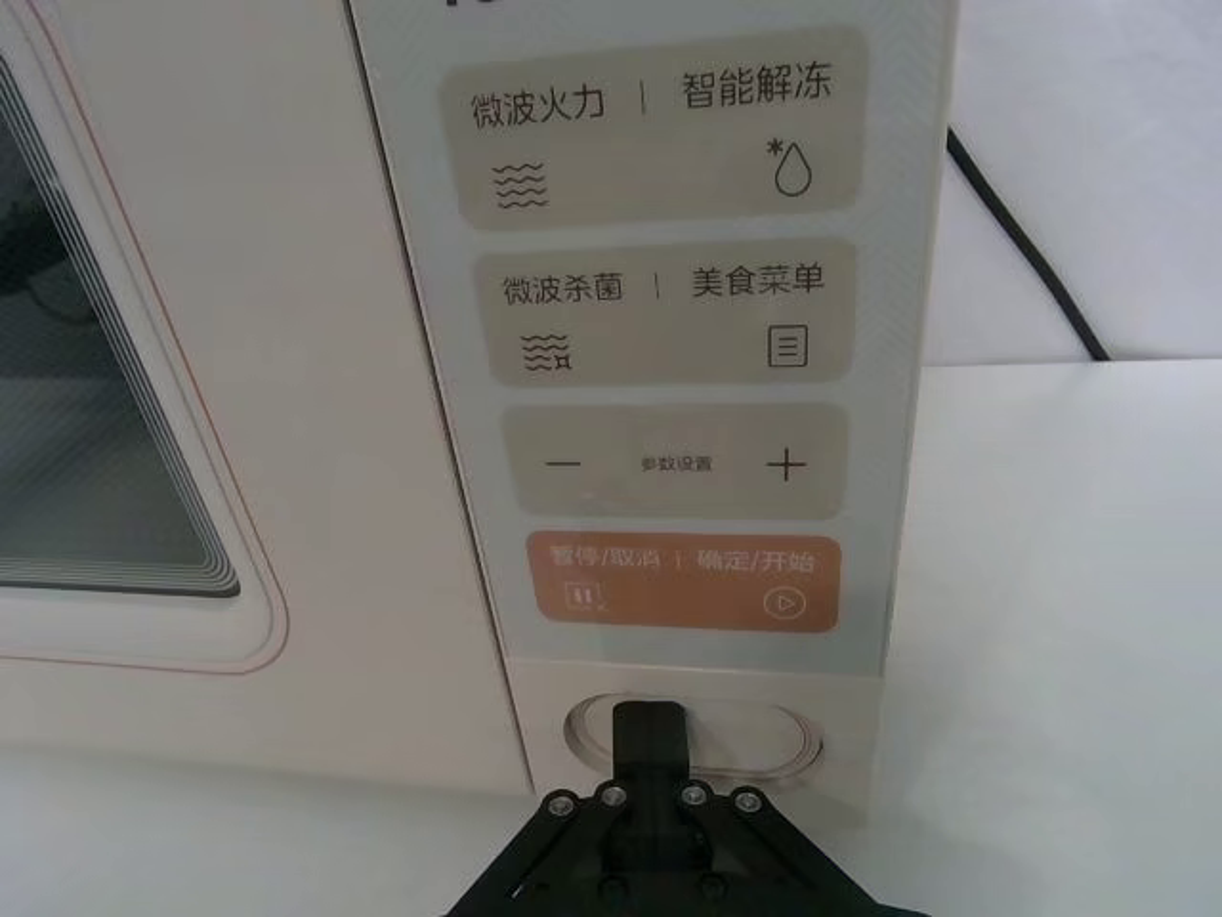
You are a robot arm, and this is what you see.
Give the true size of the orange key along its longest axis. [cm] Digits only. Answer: 5.9
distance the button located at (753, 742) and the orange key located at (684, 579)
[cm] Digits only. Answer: 4.8
